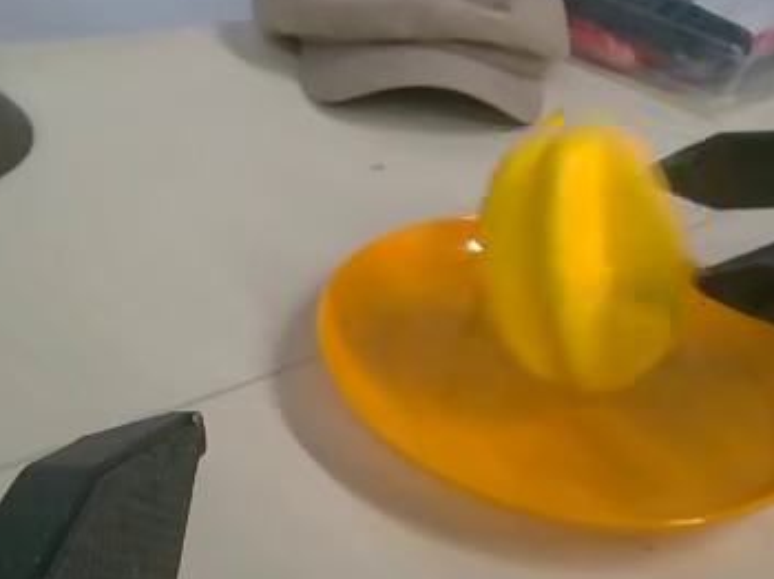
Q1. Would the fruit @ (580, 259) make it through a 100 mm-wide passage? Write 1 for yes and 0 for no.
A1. 1

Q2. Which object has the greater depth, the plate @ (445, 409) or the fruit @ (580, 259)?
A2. plate

